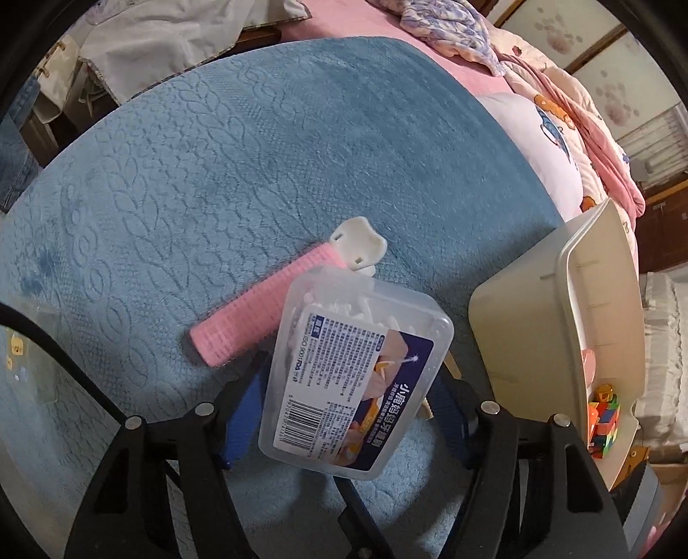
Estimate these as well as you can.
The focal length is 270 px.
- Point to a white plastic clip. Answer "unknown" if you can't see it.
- column 359, row 245
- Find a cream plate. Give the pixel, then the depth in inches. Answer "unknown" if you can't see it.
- unknown
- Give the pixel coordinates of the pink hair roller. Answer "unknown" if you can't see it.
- column 254, row 301
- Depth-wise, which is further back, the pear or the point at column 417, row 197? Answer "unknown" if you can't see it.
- unknown
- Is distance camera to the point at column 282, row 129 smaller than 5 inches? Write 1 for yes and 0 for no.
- 0
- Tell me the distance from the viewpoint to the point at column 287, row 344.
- approx. 3.5 inches
